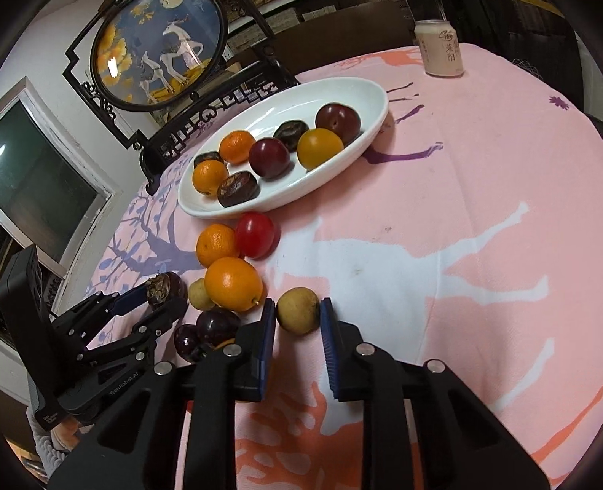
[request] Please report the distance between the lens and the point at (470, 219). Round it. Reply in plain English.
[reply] The z-distance from the camera to the point at (470, 219) is 0.11m.
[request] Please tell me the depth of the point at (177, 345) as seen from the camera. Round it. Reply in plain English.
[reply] Looking through the camera, the point at (177, 345) is about 0.13m away.
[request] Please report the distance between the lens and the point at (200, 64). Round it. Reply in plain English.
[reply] From the lens, the point at (200, 64) is about 0.33m away.
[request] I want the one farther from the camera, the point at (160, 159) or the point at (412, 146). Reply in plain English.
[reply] Checking the point at (160, 159) against the point at (412, 146), the farther from the camera turns out to be the point at (160, 159).
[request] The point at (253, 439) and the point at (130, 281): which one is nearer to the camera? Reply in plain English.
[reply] Of the point at (253, 439) and the point at (130, 281), the one in front from the camera's view is the point at (253, 439).
